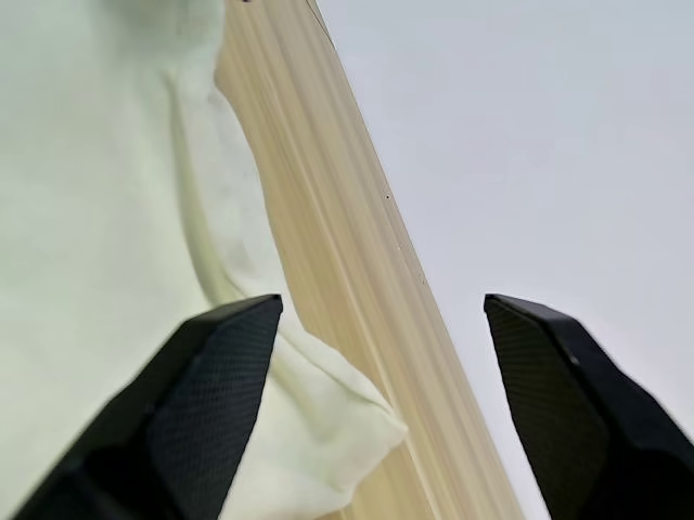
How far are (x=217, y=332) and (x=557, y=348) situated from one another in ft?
0.216

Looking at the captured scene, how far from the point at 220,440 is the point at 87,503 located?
0.025 meters

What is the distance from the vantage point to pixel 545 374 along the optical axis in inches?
2.59

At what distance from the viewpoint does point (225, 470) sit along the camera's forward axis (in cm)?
7.0

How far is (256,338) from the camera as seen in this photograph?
3.28 inches

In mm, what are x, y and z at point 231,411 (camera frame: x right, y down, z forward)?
(-26, 29, 72)

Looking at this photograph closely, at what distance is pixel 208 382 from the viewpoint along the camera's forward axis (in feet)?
0.206

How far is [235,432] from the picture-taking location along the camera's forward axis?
0.243 ft

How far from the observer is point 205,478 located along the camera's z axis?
0.206ft

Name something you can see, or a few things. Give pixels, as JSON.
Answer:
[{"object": "cloth", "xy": [324, 423]}]

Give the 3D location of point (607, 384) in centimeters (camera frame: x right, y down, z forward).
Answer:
(4.4, 1.8, 5.6)

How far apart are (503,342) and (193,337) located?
75mm

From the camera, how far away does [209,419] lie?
0.209 ft

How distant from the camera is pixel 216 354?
6.5 cm

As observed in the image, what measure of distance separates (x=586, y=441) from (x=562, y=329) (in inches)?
0.80
